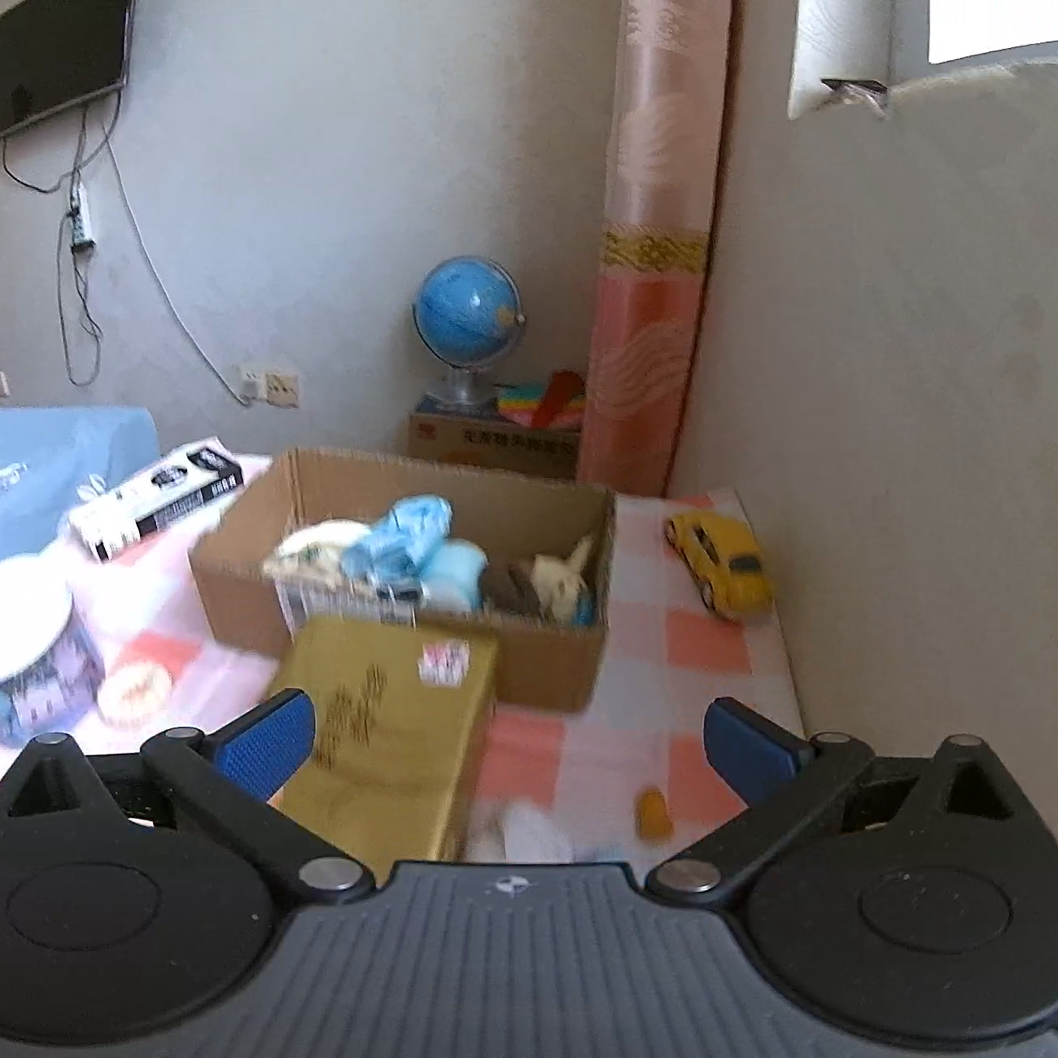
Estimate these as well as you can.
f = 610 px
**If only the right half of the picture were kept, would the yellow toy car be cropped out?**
No

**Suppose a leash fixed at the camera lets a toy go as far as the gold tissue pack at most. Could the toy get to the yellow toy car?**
No

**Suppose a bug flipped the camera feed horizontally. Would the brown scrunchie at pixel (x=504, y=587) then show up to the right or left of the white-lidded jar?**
Left

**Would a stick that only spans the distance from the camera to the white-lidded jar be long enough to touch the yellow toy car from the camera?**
No

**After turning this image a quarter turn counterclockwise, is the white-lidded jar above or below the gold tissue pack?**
Below

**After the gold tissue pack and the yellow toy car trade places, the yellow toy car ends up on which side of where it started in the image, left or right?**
Left

